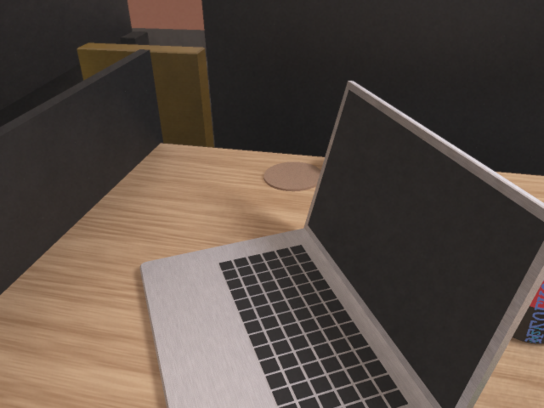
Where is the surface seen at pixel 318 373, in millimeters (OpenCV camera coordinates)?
(44, 163, 501)

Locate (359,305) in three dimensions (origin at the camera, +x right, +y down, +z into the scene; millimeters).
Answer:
(97, 113, 583)

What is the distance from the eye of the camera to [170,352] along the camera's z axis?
531 mm

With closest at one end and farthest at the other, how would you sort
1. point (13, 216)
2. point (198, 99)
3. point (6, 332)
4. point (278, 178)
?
point (6, 332) < point (13, 216) < point (278, 178) < point (198, 99)

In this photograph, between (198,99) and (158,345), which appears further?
(198,99)

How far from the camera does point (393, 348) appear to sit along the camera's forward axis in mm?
524

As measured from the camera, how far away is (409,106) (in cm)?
118.3

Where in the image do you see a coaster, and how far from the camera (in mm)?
[292,176], 869 mm

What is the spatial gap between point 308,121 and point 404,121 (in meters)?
0.746

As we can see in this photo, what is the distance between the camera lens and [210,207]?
79.7cm

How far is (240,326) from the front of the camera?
56.0 cm

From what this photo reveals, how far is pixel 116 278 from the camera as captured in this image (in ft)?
2.153

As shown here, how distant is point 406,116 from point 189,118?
4.066 ft

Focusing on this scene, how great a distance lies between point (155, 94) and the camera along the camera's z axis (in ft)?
3.176

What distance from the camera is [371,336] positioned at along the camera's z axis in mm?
543

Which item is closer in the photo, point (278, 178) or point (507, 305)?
point (507, 305)

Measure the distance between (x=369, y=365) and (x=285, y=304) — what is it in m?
0.120

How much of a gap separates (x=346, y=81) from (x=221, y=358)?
82.5 cm
